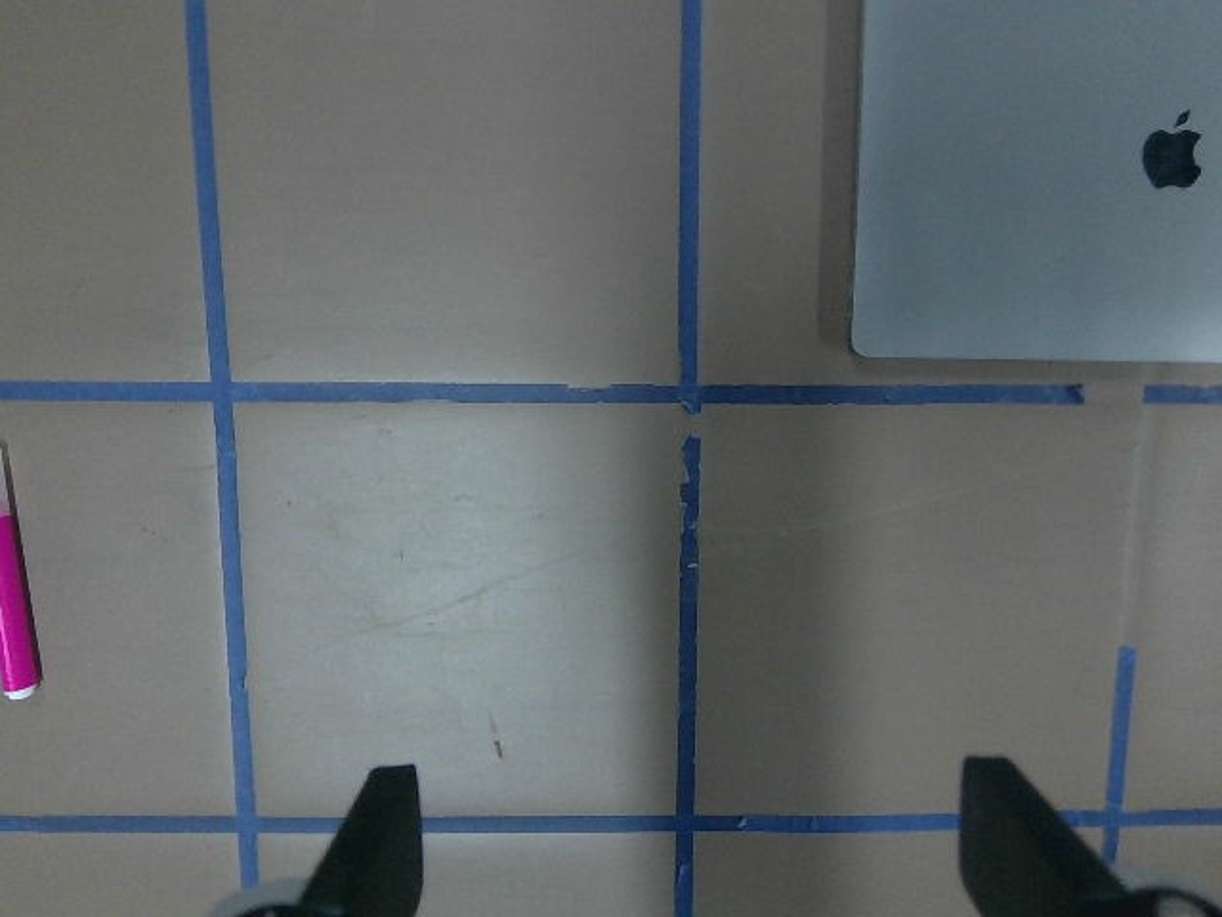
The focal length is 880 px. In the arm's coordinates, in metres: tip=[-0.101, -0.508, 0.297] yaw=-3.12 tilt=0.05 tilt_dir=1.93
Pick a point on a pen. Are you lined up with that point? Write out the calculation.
Pen: pixel (20, 650)
Where the gripper would land: (630, 483)
Gap right in the picture: about -0.322 m
Gap up in the picture: about -0.084 m
Picture right, in the arm's axes = (cos(yaw), sin(yaw)) = (cos(-3.12), sin(-3.12)) = (-1.000, -0.022)
Picture up, in the arm's axes = (-sin(yaw), cos(yaw)) = (0.022, -1.000)
Move = gap right * picture right + gap up * picture up = -0.322 * (-1.000, -0.022) + (-0.084) * (0.022, -1.000) = (0.320, 0.091) m
Target = tip + move = (-0.101, -0.508) + (0.320, 0.091) = (0.219, -0.417) m
Length of the move = sqrt(0.320^2 + 0.091^2) = 0.333 m
Lined up (within 0.02 m)? 0.333 >= 0.02, so no
